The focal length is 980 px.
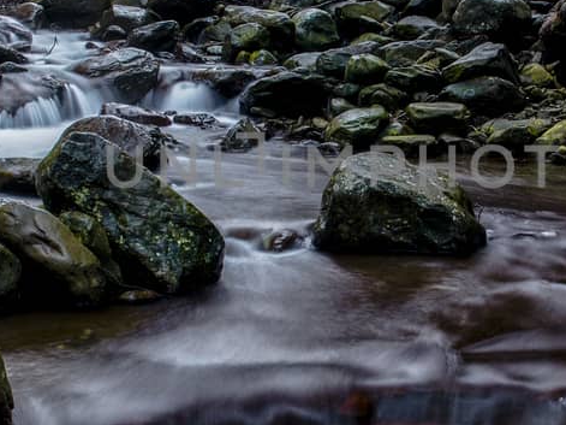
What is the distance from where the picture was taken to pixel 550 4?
10.3m

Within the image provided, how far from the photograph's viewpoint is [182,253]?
4790 millimetres

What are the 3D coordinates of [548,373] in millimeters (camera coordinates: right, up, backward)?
(1032, -622, -3751)

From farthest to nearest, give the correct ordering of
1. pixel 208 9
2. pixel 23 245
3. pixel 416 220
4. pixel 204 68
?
pixel 208 9 → pixel 204 68 → pixel 416 220 → pixel 23 245

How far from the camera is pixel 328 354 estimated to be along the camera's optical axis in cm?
407

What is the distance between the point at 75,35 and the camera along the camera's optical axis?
12.0m

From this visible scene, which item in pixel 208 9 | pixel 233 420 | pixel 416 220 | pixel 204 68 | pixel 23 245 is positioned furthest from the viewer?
pixel 208 9

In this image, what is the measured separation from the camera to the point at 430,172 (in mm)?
5749

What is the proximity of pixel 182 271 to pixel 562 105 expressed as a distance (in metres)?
4.86

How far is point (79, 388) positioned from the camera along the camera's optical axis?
3.77 metres

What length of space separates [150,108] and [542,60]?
3788mm

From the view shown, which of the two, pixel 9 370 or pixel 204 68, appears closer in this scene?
pixel 9 370

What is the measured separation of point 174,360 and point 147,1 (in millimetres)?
9132

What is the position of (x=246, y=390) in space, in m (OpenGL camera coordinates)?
(-0.13, -0.67, -3.81)

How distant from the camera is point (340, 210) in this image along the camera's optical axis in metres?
5.37

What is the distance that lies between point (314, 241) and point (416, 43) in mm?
4632

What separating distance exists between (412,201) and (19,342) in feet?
7.29

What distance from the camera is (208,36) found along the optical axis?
11.7 m

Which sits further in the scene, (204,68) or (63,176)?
(204,68)

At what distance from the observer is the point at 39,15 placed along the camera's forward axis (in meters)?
12.5

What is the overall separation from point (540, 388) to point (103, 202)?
222 cm

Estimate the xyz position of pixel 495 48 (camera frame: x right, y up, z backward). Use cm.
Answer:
(196, 150, -881)

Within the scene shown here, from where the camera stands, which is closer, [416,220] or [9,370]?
[9,370]
